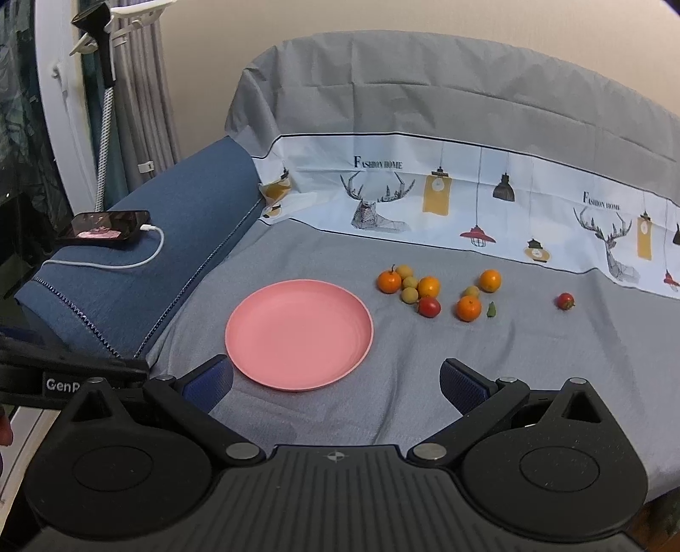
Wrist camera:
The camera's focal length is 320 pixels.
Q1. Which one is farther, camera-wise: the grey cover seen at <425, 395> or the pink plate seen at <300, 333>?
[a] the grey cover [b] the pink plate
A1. b

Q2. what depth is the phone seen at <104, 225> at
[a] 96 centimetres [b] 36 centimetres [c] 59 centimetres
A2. b

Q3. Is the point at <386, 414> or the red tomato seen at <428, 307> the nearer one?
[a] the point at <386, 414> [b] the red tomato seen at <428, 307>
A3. a

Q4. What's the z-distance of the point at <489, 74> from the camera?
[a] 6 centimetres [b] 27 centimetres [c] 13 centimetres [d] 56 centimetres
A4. d

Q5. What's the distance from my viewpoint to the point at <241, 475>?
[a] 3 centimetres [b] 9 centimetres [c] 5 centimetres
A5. c

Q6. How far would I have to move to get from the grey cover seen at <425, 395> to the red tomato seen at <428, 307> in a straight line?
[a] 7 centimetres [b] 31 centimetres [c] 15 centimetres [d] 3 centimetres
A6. c

